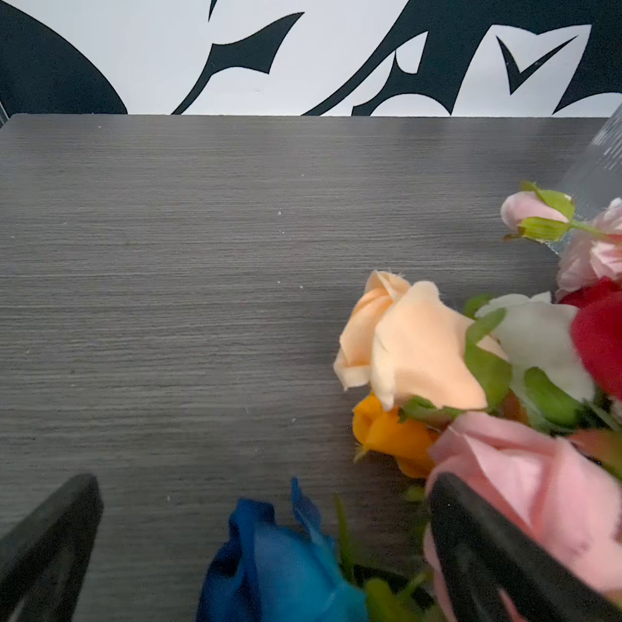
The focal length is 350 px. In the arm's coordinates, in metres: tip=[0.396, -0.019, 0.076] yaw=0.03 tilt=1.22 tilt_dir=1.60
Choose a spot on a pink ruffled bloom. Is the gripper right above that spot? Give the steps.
Pink ruffled bloom: at (560, 497)
Where the gripper would land: (257, 516)
Error right in the picture ≈ 0.078 m
Error up in the picture ≈ -0.002 m
Picture right, in the arm's axes = (cos(yaw), sin(yaw)) = (cos(0.03), sin(0.03)) = (1.000, 0.030)
Picture up, in the arm's axes = (-sin(yaw), cos(yaw)) = (-0.030, 1.000)
Move = error right · picture right + error up · picture up = 0.078 · (1.000, 0.030) + (-0.002) · (-0.030, 1.000) = (0.078, 0.000) m
Target = tip + move = (0.396, -0.019) + (0.078, 0.000) = (0.474, -0.019) m
Length of the move = √(0.078² + 0.000²) = 0.078 m
Lined up (within 0.02 m)? 0.078 ≥ 0.02, so no
